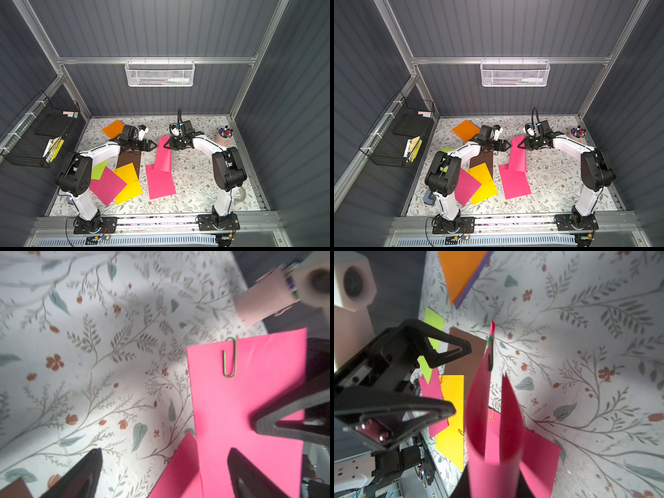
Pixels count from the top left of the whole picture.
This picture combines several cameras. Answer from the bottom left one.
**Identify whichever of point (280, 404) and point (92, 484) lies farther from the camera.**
point (280, 404)

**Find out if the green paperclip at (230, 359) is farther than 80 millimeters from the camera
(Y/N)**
Y.

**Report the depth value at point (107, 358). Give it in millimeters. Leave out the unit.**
188

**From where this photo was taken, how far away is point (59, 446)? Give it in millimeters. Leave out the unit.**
143

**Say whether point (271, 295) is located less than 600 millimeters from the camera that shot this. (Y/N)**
Y.

